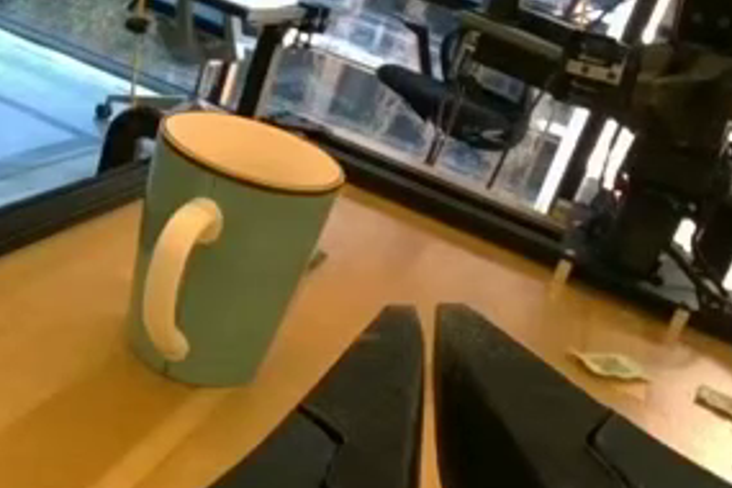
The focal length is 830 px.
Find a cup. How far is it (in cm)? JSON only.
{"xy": [242, 178], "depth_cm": 37.7}
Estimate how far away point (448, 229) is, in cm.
77.5
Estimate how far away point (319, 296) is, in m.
0.56
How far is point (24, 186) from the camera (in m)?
2.58
